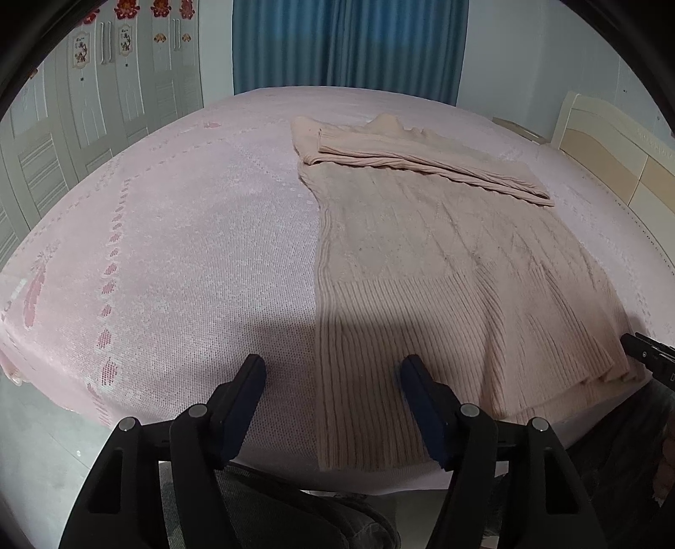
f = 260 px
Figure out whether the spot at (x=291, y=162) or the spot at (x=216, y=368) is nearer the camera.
Closer: the spot at (x=216, y=368)
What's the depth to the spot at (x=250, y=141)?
Maybe 36.5 cm.
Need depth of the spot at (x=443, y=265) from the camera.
16.4 cm, roughly.
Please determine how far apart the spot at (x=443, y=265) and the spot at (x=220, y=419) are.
~15.7 cm
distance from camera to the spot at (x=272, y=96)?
That's 82.5 cm.
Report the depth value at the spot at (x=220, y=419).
Its depth is about 6.8 cm.
